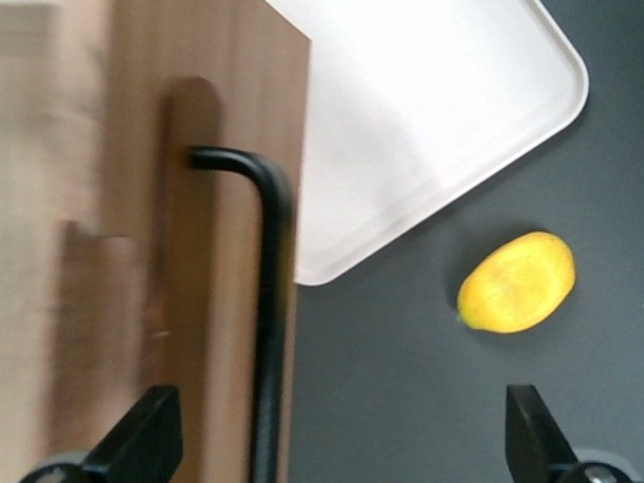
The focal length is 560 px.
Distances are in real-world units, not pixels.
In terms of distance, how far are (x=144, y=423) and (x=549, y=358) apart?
1.099 feet

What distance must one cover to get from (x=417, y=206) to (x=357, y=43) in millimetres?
134

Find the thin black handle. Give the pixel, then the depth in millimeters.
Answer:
(265, 334), 168 millimeters

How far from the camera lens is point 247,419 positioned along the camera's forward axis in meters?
0.22

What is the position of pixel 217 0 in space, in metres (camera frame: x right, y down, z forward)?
(-0.035, -0.082, 0.186)

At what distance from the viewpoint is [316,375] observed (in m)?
0.45

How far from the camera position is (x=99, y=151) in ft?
0.45

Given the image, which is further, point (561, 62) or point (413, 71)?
point (413, 71)

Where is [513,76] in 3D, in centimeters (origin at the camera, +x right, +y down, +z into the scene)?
(13.8, -11.8, 38.1)

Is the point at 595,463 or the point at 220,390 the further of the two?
the point at 220,390

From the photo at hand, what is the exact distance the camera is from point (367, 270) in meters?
0.43

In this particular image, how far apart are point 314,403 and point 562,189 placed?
10.00 inches

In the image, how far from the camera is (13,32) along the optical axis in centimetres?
21.1

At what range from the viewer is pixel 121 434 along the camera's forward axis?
4.75 inches

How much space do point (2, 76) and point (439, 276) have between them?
297 mm

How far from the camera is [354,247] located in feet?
1.42

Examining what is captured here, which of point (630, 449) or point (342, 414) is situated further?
point (342, 414)

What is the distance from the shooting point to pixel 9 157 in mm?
258
